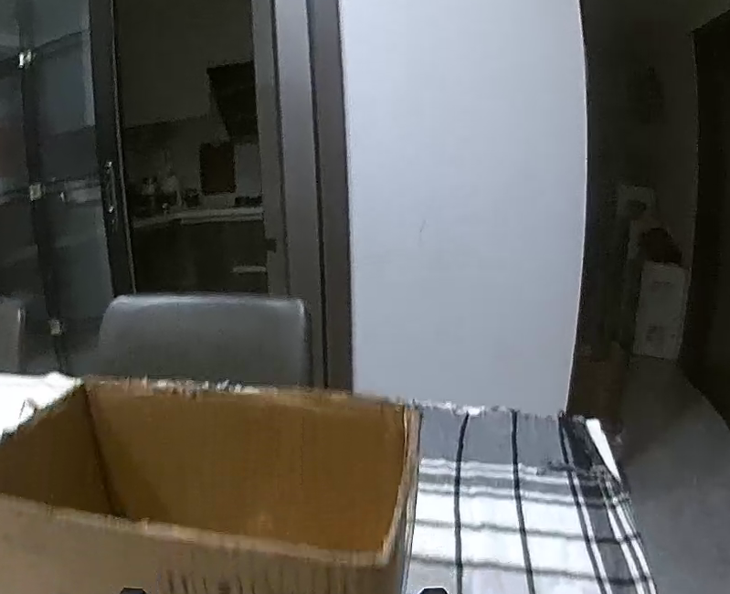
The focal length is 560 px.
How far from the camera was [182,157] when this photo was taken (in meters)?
3.90

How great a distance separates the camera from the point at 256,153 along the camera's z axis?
149.96 inches

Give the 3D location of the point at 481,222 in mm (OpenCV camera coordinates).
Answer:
(288, -192, 1373)

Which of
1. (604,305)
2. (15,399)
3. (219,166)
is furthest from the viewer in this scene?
(219,166)

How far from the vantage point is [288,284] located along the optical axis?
173.2 centimetres

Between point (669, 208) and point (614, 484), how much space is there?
3.23 metres

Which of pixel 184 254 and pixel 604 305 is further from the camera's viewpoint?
pixel 184 254

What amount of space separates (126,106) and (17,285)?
2.34 m

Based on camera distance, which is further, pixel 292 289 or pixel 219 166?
pixel 219 166

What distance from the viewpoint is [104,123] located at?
62.35 inches

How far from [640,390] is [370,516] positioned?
276.3 centimetres

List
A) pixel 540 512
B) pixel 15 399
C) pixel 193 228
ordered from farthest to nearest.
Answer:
pixel 193 228, pixel 15 399, pixel 540 512

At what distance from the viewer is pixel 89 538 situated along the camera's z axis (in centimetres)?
20.2

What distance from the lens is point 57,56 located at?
1576 millimetres

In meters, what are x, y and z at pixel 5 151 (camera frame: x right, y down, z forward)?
(-1.231, -0.609, 1.694)

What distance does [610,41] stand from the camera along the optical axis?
3.12 m

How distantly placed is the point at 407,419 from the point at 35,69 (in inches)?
75.78

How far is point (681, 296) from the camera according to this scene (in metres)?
3.06

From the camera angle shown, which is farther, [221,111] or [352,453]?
[221,111]

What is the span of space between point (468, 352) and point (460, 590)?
1.11 metres

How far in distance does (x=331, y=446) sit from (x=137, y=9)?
408.2 cm

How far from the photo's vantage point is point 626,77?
317.0 cm

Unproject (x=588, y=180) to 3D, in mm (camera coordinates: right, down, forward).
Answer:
(548, -311, 1301)
